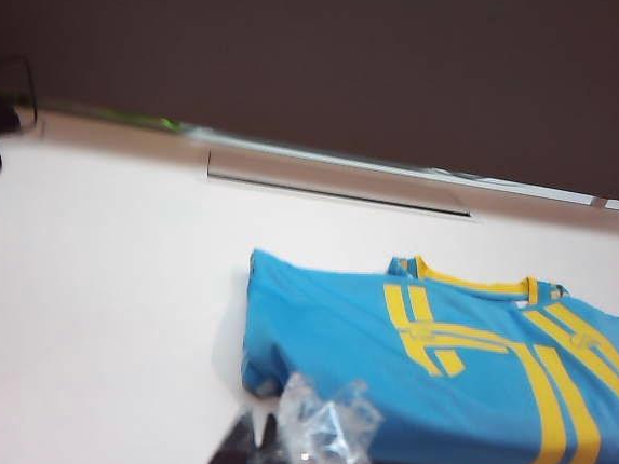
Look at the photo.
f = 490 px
> From the viewpoint of this shot, is the soccer jersey near (438,376) under 100 millimeters away? Yes or no?
no
> From the viewpoint of this shot, is the point at (501,40) under 2000 millimeters away? Yes or no?
yes
> From the viewpoint of this shot, is the point at (134,345) under 200 millimeters away? Yes or no?
no
> From the viewpoint of this shot, is the point at (399,374) under 700 millimeters away? Yes or no?
yes
> From the viewpoint of this shot, is the point at (253,100) under 400 millimeters away? Yes or no?
no
